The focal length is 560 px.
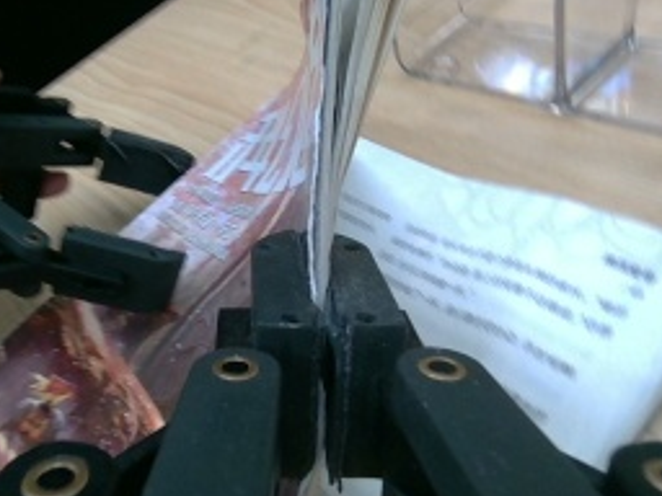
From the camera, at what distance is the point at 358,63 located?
0.305ft

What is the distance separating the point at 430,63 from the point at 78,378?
0.207 meters

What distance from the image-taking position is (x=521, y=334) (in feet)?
0.510

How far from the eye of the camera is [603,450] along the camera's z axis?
138mm

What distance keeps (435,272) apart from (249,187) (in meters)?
0.082

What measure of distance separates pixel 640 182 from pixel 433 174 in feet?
0.206

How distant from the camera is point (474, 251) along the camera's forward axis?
0.573 ft

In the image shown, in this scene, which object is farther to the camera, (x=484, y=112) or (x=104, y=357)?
(x=484, y=112)

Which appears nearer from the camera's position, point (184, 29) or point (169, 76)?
point (169, 76)

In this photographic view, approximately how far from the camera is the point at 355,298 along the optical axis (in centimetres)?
8.5

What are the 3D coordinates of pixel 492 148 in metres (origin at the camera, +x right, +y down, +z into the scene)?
(0.059, -0.037, 0.219)

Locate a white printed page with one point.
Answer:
[539, 282]

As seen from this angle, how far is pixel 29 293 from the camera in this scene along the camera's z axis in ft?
0.548

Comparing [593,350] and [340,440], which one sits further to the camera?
[593,350]

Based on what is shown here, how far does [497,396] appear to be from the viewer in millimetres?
68

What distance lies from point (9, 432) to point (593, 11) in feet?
0.952

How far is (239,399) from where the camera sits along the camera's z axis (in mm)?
64

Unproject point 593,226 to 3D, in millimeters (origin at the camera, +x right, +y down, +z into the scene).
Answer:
(75, -6, 174)
